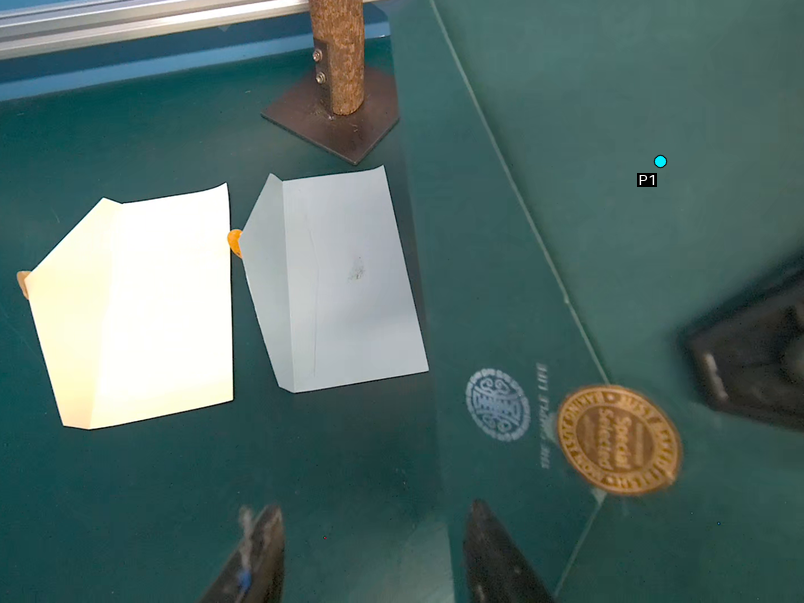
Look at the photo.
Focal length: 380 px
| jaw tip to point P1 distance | 0.101 meters. |
